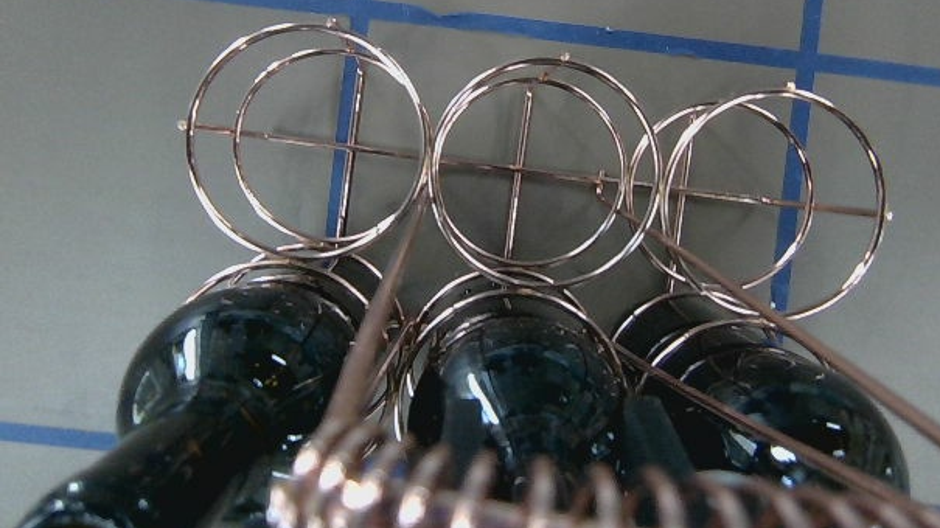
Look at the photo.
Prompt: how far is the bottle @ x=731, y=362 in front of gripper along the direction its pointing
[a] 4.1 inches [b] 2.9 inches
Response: a

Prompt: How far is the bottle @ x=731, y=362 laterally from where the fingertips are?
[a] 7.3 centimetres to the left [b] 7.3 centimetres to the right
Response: b

